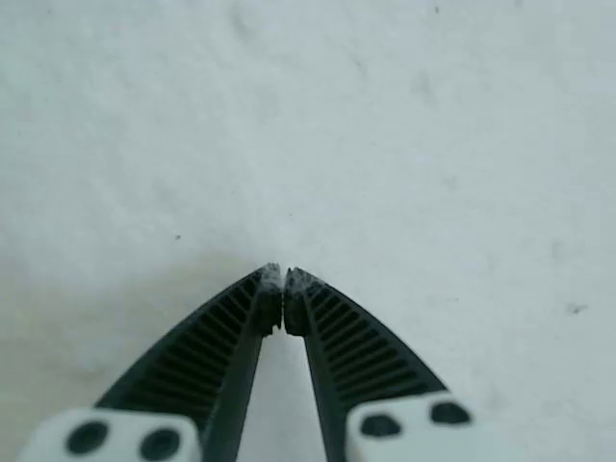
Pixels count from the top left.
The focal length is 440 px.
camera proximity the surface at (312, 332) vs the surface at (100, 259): the surface at (312, 332)
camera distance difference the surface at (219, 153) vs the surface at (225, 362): 6 cm
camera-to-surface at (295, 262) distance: 16 cm
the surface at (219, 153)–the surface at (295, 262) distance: 5 cm
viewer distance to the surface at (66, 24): 16 cm
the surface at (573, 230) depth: 18 cm
